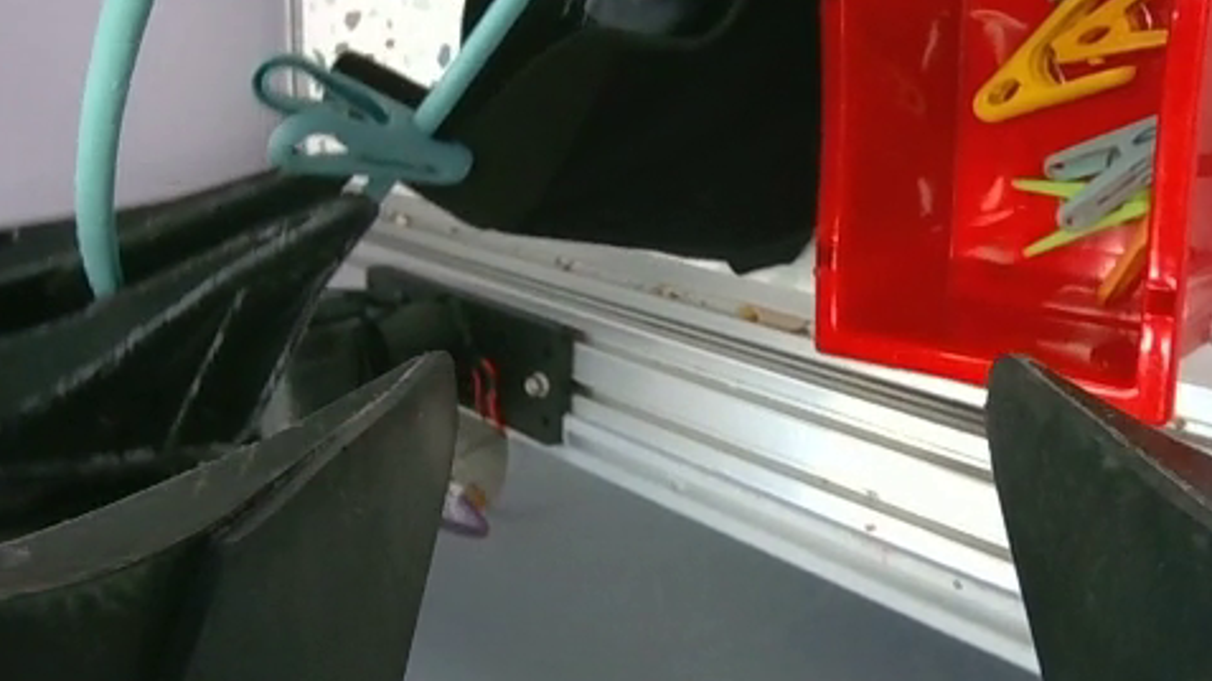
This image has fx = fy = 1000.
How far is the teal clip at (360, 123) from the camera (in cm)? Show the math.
Actual span ≈ 2.2 cm
Edges: (340, 175), (373, 93)
Span in pixels = √((373 − 340)² + (175 − 93)²) = 88 px
Distance = focal length × actual span / span in pixels = 1000 × 2.2 / 88 = 25.0 cm
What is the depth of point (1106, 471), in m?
0.10
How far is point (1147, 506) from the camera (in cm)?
9.5
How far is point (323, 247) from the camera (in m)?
0.25
